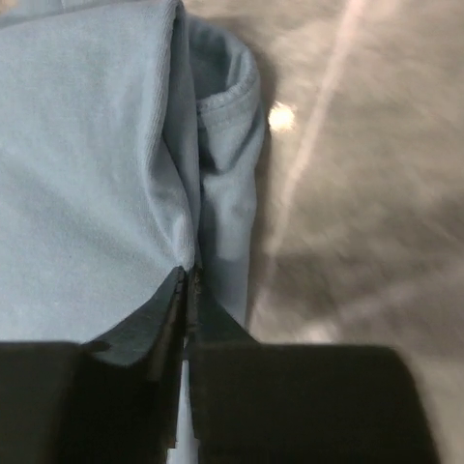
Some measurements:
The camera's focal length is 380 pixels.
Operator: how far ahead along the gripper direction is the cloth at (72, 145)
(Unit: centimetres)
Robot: 4.8 centimetres
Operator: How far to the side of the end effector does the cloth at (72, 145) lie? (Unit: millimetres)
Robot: left by 50 millimetres
